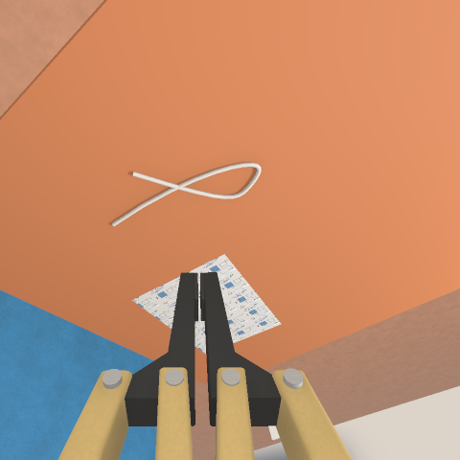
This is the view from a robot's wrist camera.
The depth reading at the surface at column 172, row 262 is 52.4cm.
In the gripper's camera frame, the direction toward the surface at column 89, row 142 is up.
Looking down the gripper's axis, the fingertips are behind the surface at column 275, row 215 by 34.5cm.
